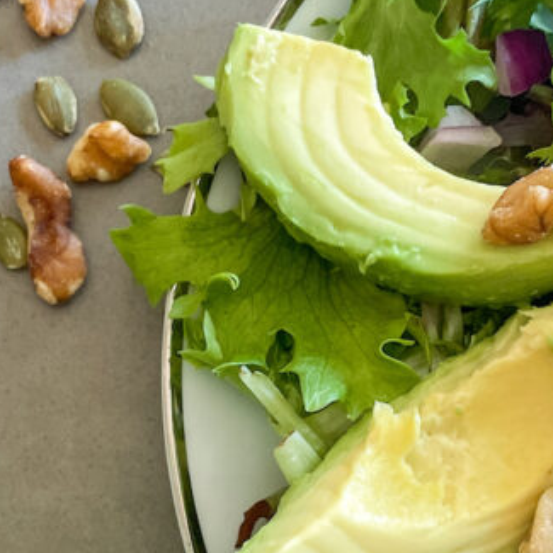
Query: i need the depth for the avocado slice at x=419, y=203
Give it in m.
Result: Maybe 0.34 meters.
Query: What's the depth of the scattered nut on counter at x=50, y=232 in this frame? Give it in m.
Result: 0.37 meters, roughly.
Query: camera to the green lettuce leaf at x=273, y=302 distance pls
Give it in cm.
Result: Depth: 35 centimeters.
